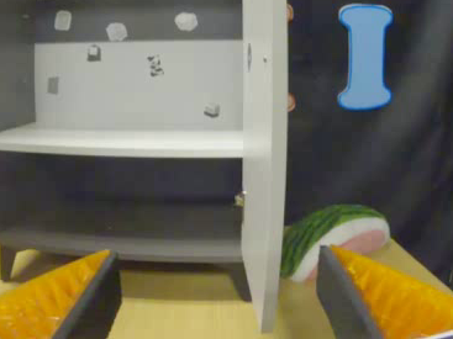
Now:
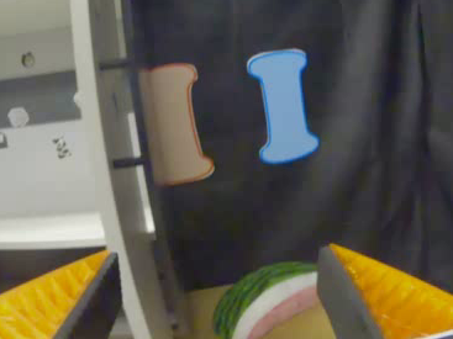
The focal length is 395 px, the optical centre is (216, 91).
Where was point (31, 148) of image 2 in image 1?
[124, 64]
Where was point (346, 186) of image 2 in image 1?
[409, 143]
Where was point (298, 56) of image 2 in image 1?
[385, 12]
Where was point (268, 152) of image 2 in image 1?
[345, 98]
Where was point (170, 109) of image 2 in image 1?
hidden
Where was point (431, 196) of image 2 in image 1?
out of view
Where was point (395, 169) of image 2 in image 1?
[452, 136]
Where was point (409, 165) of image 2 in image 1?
out of view
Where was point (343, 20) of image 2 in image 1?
out of view
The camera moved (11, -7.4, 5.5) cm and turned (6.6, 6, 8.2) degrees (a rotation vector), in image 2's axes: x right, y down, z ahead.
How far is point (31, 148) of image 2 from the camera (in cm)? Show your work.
Same point in image 1: (124, 64)
Lens distortion: too large to triangulate
Estimated depth ≈ 79.5 cm
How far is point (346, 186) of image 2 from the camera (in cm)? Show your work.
Same point in image 1: (409, 143)
Lens distortion: too large to triangulate
Estimated depth ≈ 98.6 cm
